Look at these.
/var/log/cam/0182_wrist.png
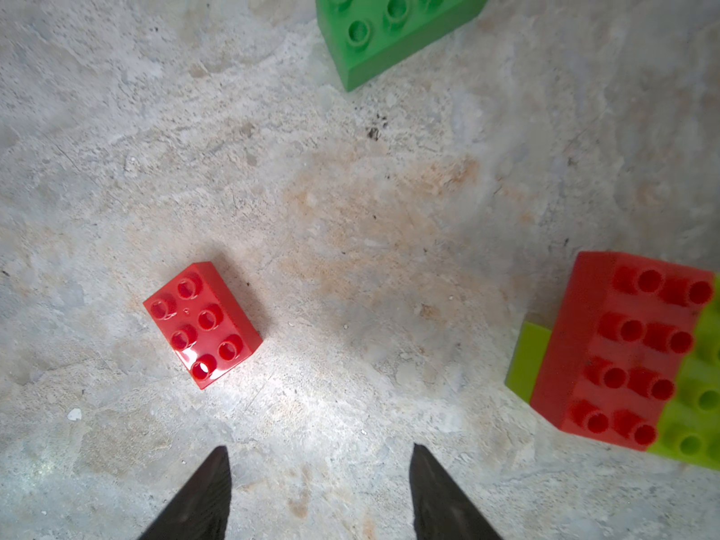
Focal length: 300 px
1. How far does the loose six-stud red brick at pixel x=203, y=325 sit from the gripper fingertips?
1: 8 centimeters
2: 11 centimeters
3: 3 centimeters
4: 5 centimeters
1
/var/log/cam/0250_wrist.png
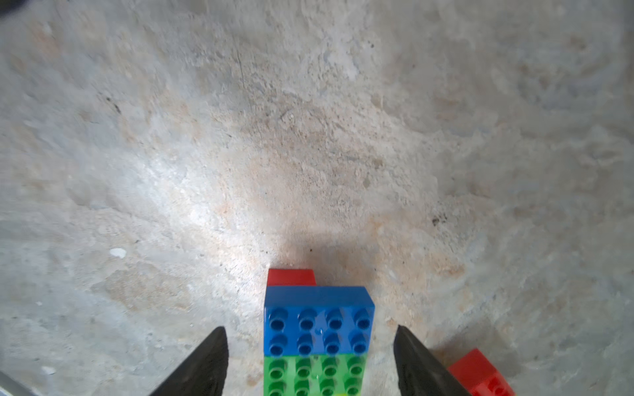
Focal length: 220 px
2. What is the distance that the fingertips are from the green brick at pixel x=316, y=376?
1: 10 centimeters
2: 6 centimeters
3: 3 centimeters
2
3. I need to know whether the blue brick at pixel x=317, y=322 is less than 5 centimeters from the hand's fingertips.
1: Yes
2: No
1
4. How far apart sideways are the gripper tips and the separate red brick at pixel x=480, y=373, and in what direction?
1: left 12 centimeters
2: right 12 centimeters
2
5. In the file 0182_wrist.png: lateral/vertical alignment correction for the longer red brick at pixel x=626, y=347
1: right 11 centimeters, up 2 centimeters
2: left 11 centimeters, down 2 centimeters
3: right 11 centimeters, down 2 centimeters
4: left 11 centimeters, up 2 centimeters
1
